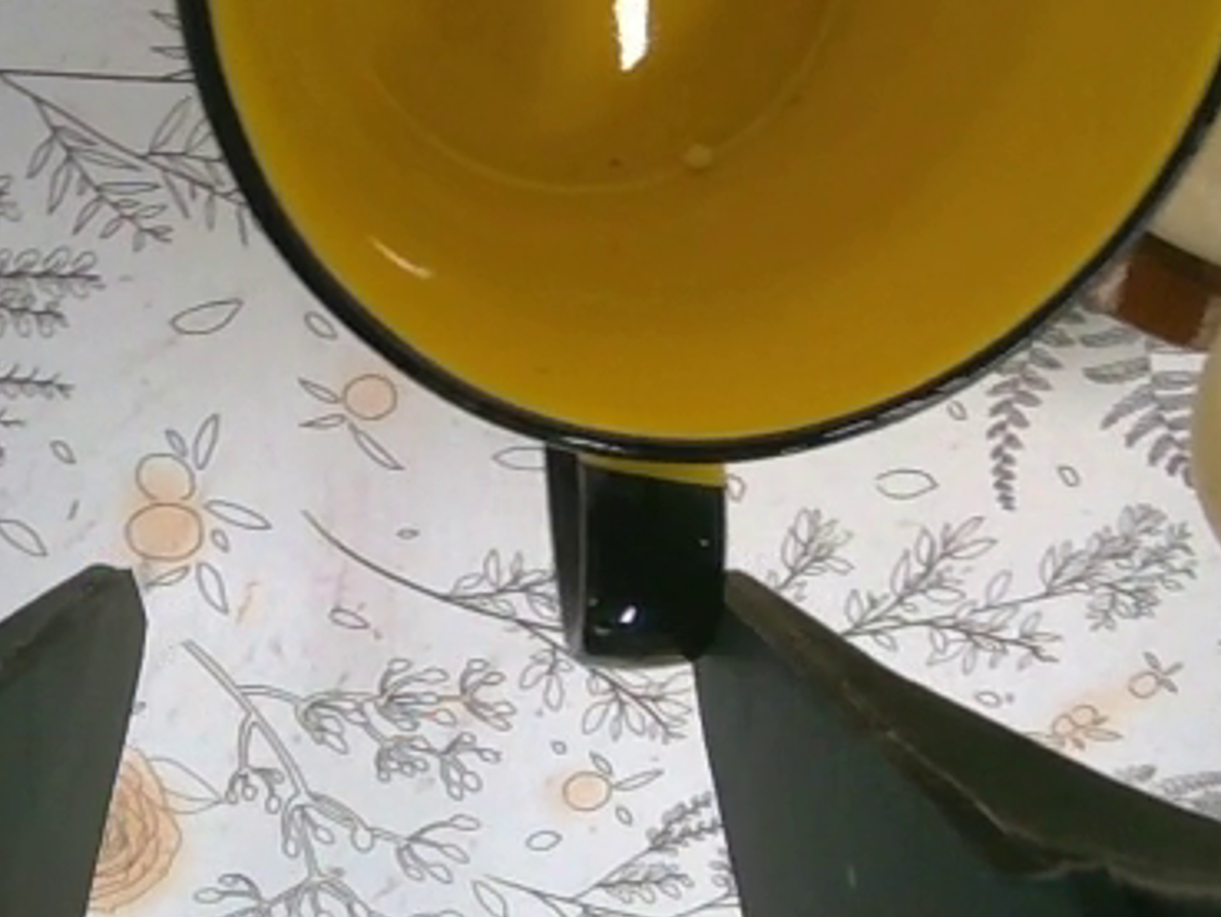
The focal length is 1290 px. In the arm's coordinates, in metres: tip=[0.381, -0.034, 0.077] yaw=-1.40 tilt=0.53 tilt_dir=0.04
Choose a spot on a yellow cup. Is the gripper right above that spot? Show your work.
Yellow cup: pixel (706, 18)
Spot straight below the gripper: (388, 407)
Error right in the image ≈ 0.041 m
Error up in the image ≈ 0.063 m
Image right, in the arm's axes = (cos(yaw), sin(yaw)) = (cos(-1.40), sin(-1.40)) = (0.170, -0.985)
Image up, in the arm's axes = (-sin(yaw), cos(yaw)) = (0.985, 0.170)
Move = error right × image right + error up × image up = 0.041 × (0.170, -0.985) + 0.063 × (0.985, 0.170) = (0.069, -0.030) m
Target = tip + move = (0.381, -0.034) + (0.069, -0.030) = (0.450, -0.064) m
Distance to move = √(0.069² + (-0.030)²) = 0.075 m
Lined up (within 0.02 m)? 0.075 ≥ 0.02, so no
